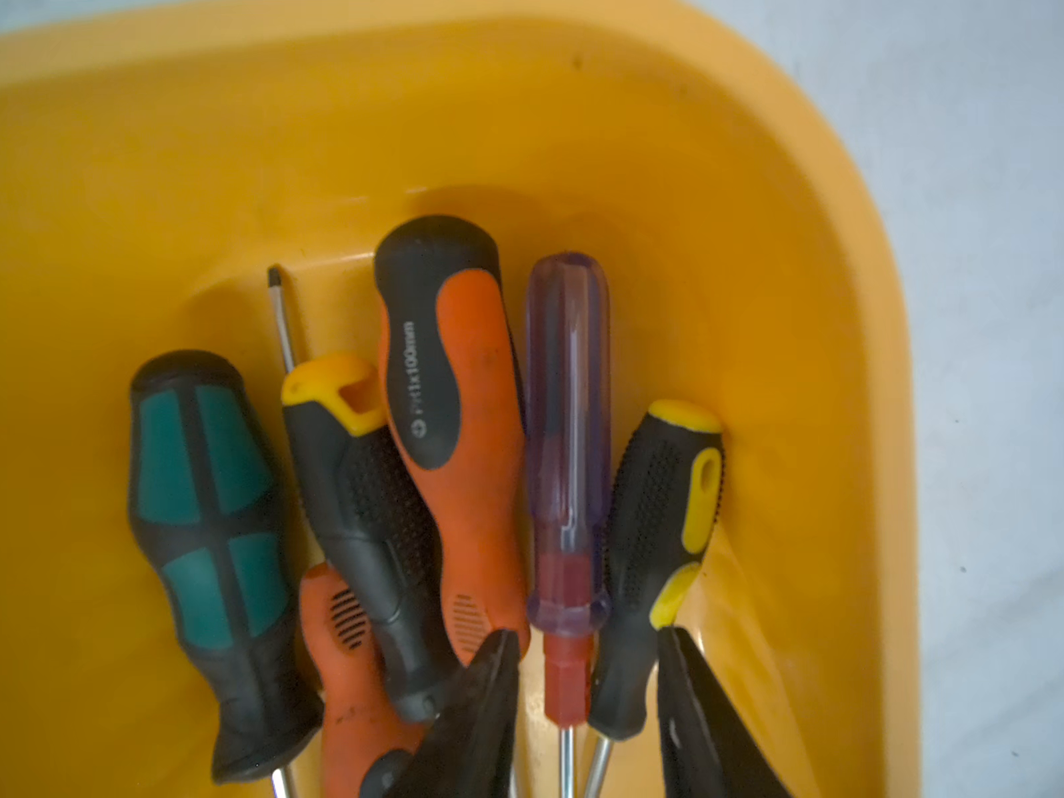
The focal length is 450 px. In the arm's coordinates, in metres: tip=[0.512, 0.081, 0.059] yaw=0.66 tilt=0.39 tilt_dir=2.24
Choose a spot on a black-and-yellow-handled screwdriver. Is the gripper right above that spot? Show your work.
Black-and-yellow-handled screwdriver: pixel (657, 525)
Where the gripper would land: (591, 632)
Offset right in the image ≈ 0.014 m
Offset up in the image ≈ 0.025 m
Image right, in the arm's axes = (cos(yaw), sin(yaw)) = (cos(0.66), sin(0.66)) = (0.790, 0.613)
Image up, in the arm's axes = (-sin(yaw), cos(yaw)) = (-0.613, 0.790)
Move = offset right × image right + offset up × image up = 0.014 × (0.790, 0.613) + 0.025 × (-0.613, 0.790) = (-0.004, 0.028) m
Goal = tip + move = (0.512, 0.081) + (-0.004, 0.028) = (0.508, 0.109) m
Length of the move = √((-0.004)² + 0.028²) = 0.028 m
Lined up (within 0.02 m)? 0.028 ≥ 0.02, so no
